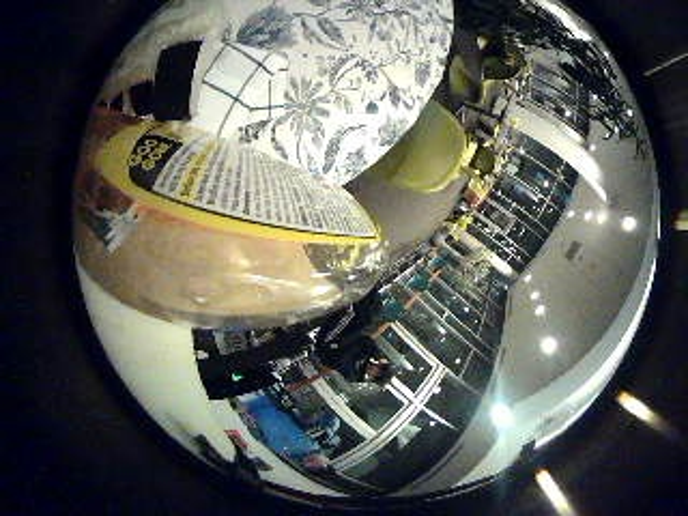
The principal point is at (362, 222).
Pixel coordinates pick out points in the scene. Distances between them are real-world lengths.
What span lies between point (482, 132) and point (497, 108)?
0.65 m

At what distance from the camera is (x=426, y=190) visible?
73.3 cm

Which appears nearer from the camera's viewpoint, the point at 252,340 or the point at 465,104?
the point at 252,340

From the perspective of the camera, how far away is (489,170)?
8.552 feet

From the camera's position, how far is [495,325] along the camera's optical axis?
254.4 cm

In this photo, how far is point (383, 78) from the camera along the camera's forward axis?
272 millimetres

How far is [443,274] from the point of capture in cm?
416.9

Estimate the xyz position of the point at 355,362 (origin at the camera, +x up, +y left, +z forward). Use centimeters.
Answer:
(-131.6, 9.1, 111.9)

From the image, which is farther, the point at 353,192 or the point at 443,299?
the point at 443,299

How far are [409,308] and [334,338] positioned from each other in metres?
3.03

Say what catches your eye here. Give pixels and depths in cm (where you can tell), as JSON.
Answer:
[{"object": "yellow-green cloth", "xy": [431, 155], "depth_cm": 68.9}, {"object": "spray bottle", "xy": [216, 248]}]

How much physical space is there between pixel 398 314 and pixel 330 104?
118.76 inches

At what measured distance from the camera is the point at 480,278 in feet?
12.28

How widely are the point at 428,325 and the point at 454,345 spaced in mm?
789

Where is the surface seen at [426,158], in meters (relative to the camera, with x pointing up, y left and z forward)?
(0.262, -0.279, 0.695)

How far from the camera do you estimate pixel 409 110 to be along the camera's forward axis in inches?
14.80

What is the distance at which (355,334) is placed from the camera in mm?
1162

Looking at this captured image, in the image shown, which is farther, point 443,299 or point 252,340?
point 443,299
